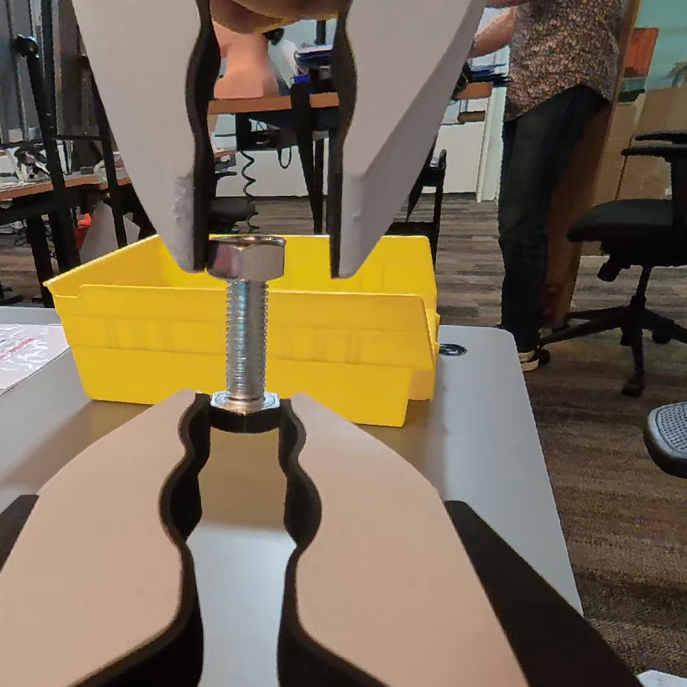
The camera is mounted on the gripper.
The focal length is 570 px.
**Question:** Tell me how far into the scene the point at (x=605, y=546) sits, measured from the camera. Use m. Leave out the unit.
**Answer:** 1.4

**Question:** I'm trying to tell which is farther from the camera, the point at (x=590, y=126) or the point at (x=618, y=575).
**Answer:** point at (x=590, y=126)

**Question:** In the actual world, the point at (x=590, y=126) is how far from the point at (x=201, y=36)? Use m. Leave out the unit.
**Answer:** 2.3

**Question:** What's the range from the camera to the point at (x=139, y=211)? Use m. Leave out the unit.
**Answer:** 3.9

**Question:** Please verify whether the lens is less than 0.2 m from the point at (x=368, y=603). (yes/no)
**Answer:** yes

